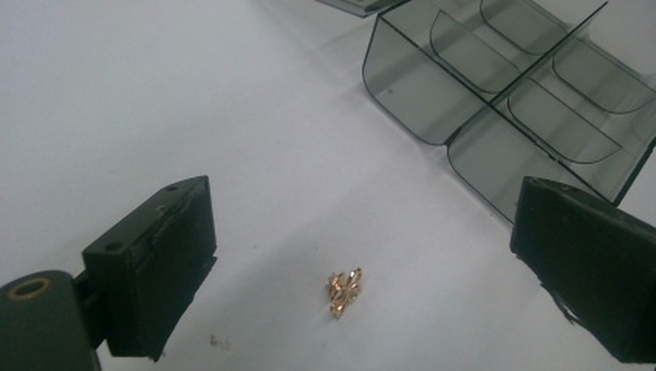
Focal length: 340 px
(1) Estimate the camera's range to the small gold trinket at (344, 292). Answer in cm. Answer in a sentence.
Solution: The small gold trinket at (344, 292) appears at a camera distance of 13.7 centimetres.
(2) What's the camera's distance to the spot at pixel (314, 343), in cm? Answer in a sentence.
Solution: The spot at pixel (314, 343) lies at roughly 12.7 centimetres from the camera.
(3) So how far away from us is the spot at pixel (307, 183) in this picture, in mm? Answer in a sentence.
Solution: The distance from the camera to the spot at pixel (307, 183) is 158 millimetres.
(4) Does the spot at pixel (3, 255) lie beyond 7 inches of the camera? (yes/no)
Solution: no
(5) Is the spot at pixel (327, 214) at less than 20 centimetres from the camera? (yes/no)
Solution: yes
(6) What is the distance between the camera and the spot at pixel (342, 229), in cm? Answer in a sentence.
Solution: The distance from the camera to the spot at pixel (342, 229) is 15.0 centimetres.
